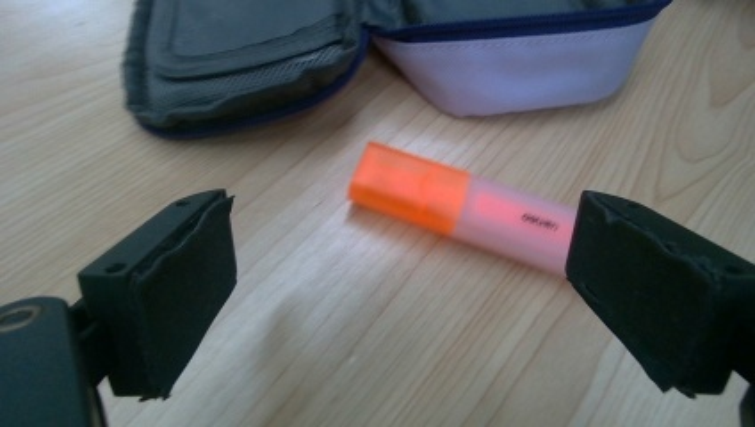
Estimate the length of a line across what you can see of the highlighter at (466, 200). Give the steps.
True span: about 2.3 cm
Edges: (453, 238), (474, 177)
Span in pixels = sqrt((474 - 453)^2 + (238 - 177)^2) = 65 px
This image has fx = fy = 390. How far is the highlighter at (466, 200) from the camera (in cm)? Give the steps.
Distance from the camera = focal length * true span / span in pixels = 390 * 2.3 / 65 = 13.8 cm
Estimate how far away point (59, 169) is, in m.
0.150
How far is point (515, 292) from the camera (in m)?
0.138
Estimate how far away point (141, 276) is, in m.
0.063
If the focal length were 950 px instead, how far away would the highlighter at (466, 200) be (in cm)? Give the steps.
Distance from the camera = focal length * true span / span in pixels = 950 * 2.3 / 65 = 33.6 cm
